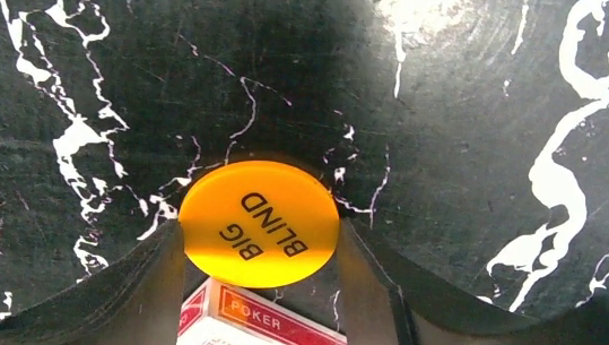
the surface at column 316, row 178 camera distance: 14 cm
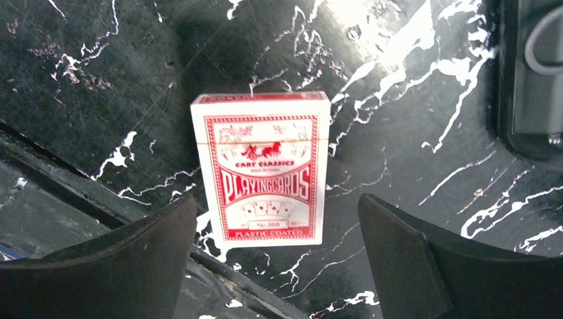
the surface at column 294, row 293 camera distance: 23 cm
